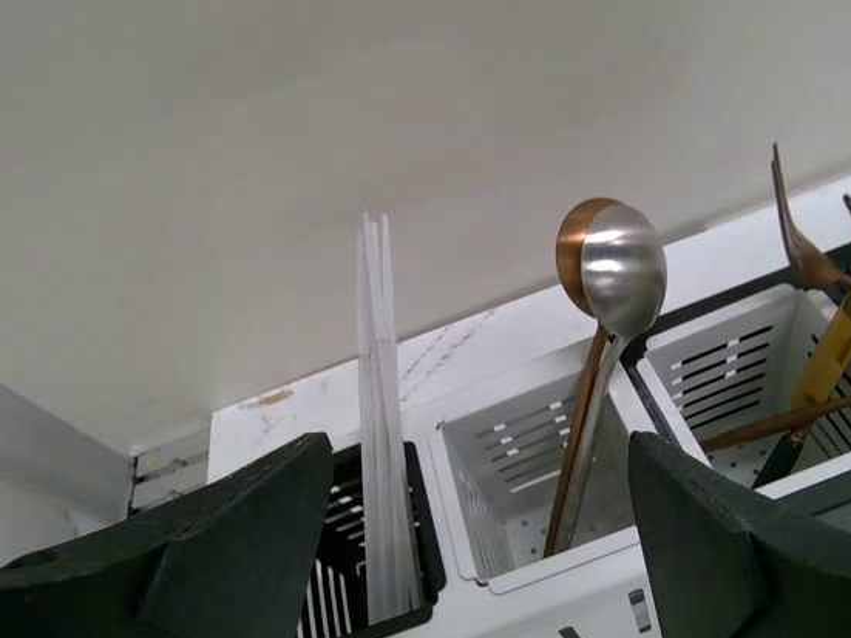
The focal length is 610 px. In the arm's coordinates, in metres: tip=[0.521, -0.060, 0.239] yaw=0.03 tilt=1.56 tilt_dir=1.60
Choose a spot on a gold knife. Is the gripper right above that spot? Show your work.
Gold knife: pixel (831, 356)
Spot straight below the gripper: (547, 575)
Offset right in the image ~ 0.122 m
Offset up in the image ~ 0.079 m
Image right, in the arm's axes = (cos(yaw), sin(yaw)) = (cos(0.03), sin(0.03)) = (1.000, 0.030)
Image up, in the arm's axes = (-sin(yaw), cos(yaw)) = (-0.030, 1.000)
Move = offset right * image right + offset up * image up = 0.122 * (1.000, 0.030) + 0.079 * (-0.030, 1.000) = (0.120, 0.083) m
New position = tip + move = (0.521, -0.060) + (0.120, 0.083) = (0.641, 0.023) m
Length of the move = sqrt(0.120**2 + 0.083**2) = 0.146 m
Lined up (within 0.02 m)? 0.146 >= 0.02, so no
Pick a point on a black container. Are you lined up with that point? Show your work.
Black container: pixel (345, 617)
Spot straight below the gripper: (547, 575)
Offset right in the image ~ -0.123 m
Offset up in the image ~ 0.020 m (as if seen from straight overhead; perspective puts the point's pixel below the landing spot)
Image right, in the arm's axes = (cos(yaw), sin(yaw)) = (cos(0.03), sin(0.03)) = (1.000, 0.030)
Image up, in the arm's axes = (-sin(yaw), cos(yaw)) = (-0.030, 1.000)
Move = offset right * image right + offset up * image up = -0.123 * (1.000, 0.030) + 0.020 * (-0.030, 1.000) = (-0.124, 0.016) m
New position = tip + move = (0.521, -0.060) + (-0.124, 0.016) = (0.397, -0.044) m
Length of the move = sqrt((-0.124)**2 + 0.016**2) = 0.125 m
Lined up (within 0.02 m)? 0.125 >= 0.02, so no
